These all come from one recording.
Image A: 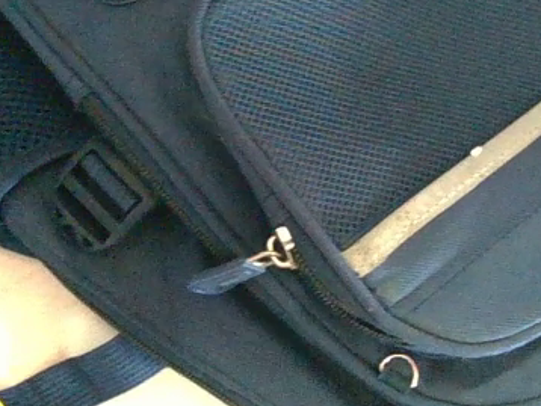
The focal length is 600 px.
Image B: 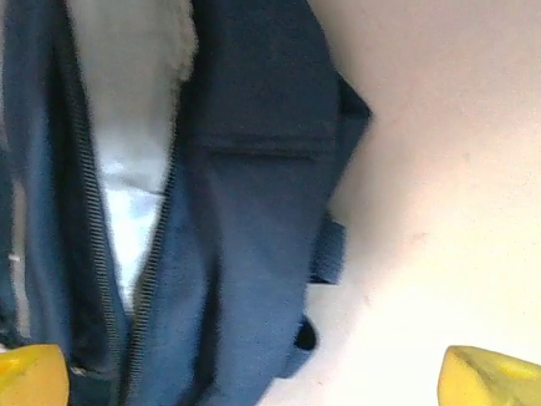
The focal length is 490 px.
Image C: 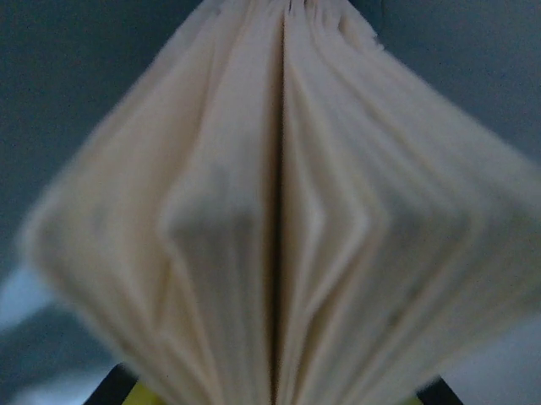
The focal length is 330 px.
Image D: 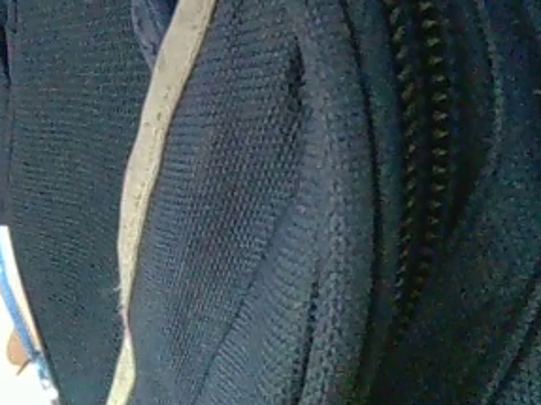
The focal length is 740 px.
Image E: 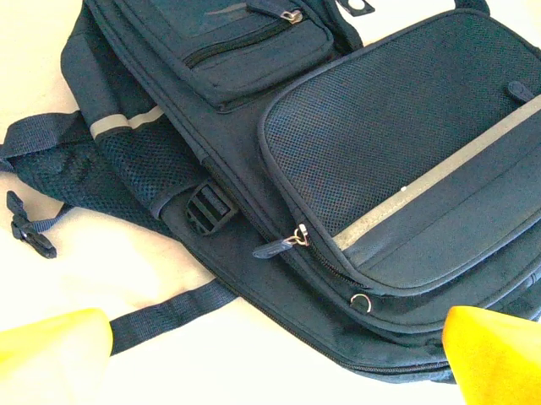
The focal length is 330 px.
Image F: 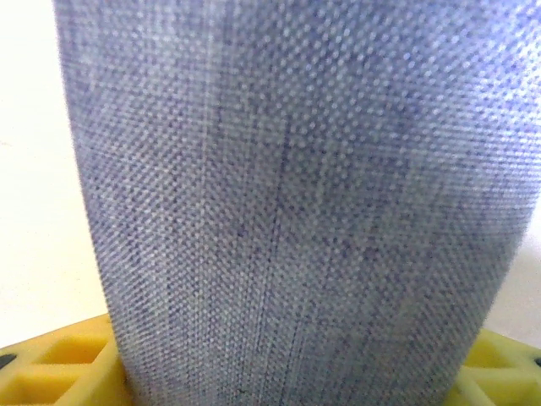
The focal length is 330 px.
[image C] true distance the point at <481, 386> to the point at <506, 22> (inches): 8
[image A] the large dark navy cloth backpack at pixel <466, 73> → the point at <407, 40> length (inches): 1
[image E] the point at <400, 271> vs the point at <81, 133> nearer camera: point at <400, 271>
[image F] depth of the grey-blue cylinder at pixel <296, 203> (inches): 2
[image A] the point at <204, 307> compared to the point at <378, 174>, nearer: point at <378, 174>
